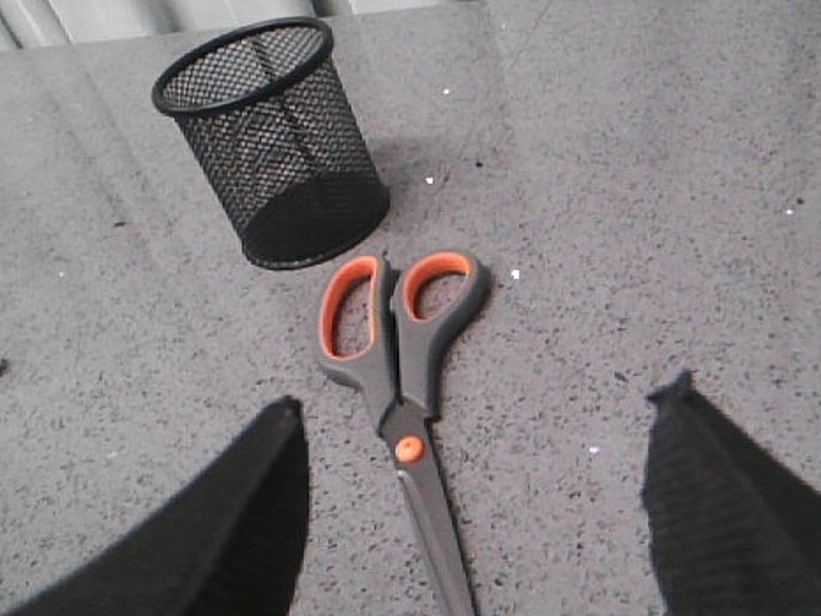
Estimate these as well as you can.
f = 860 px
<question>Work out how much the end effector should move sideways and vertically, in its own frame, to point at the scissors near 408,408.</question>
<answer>You'd move 26 mm left and 111 mm down.</answer>
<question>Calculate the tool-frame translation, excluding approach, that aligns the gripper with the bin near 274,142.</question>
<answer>Shift 93 mm left and 35 mm down.</answer>
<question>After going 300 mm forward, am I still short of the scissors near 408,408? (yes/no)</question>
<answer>no</answer>
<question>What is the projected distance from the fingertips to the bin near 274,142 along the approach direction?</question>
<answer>That'd be 291 mm.</answer>
